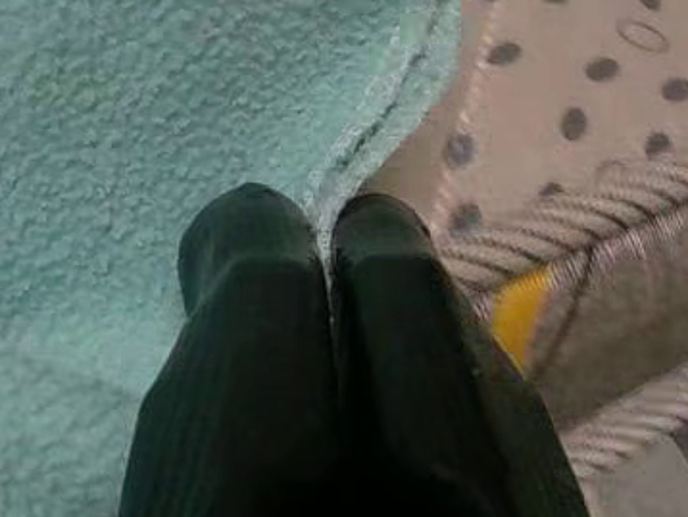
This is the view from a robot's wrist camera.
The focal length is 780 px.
The distance between the camera and the spot at (665,89) comes out to 168mm.
Depth-wise, of the spot at (123,302) and the spot at (615,327), the nearer is the spot at (123,302).
The depth at the spot at (6,371) is 77mm.
The distance between the lens and the spot at (87,196) is 93mm.
The estimated depth of the spot at (564,308) from the camera is 148mm.
In the real scene, the spot at (615,327) and the spot at (87,196) are separated by 108mm, point to point.
From the spot at (202,246) to the spot at (123,302) it is 21mm.
The depth at the spot at (202,246) is 78mm.
